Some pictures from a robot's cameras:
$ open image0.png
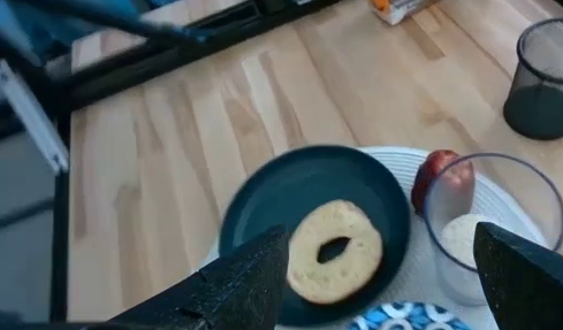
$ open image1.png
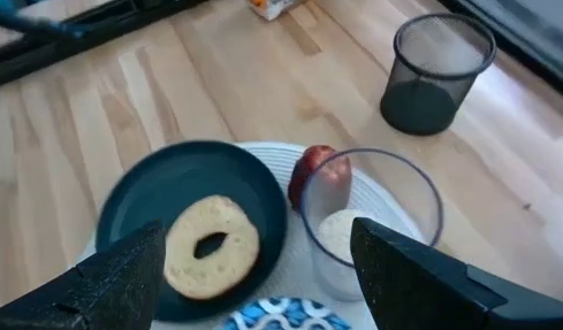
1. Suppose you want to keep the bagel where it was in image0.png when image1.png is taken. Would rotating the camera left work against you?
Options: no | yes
no
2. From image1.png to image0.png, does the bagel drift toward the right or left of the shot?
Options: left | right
right
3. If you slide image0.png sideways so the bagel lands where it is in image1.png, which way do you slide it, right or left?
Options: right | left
left
